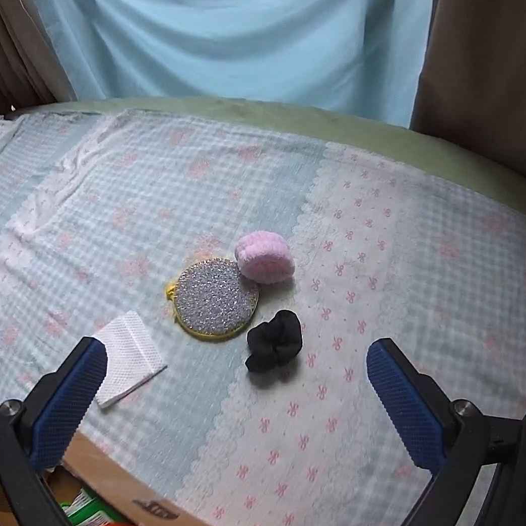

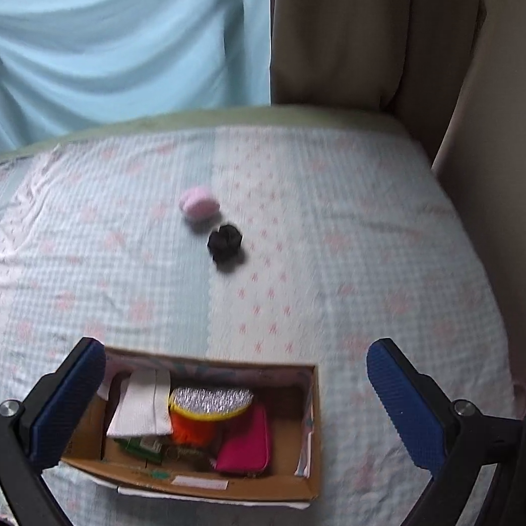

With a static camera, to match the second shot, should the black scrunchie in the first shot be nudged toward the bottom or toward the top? toward the top
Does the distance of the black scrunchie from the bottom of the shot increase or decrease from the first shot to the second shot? increase
